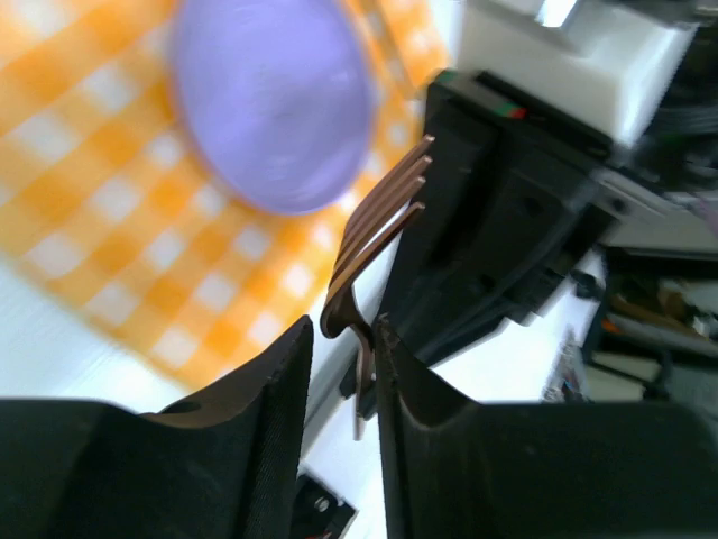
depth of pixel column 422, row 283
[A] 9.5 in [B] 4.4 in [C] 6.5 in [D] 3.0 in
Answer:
C
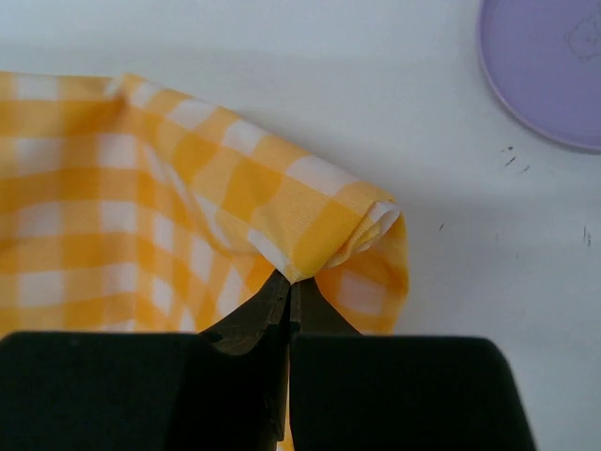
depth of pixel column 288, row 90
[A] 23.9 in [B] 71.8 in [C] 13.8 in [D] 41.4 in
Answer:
C
